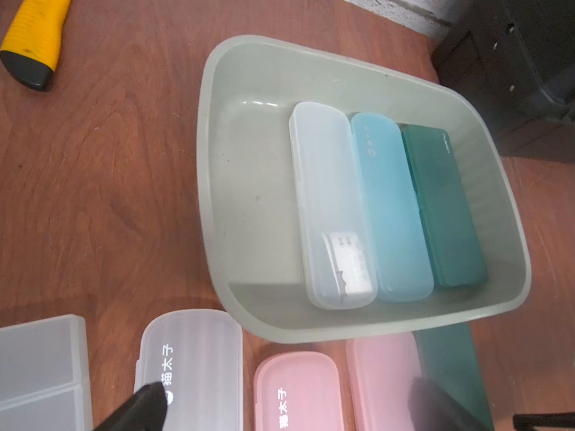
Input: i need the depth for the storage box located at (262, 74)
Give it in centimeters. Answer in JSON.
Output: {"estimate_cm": 26.8}
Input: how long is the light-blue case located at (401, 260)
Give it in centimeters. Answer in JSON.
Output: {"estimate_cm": 21.4}
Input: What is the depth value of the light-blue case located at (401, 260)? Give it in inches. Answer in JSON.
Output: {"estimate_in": 11.3}
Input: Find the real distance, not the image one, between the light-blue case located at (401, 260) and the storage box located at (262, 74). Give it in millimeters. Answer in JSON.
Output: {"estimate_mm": 234}
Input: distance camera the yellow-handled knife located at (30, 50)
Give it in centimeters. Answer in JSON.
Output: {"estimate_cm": 21.8}
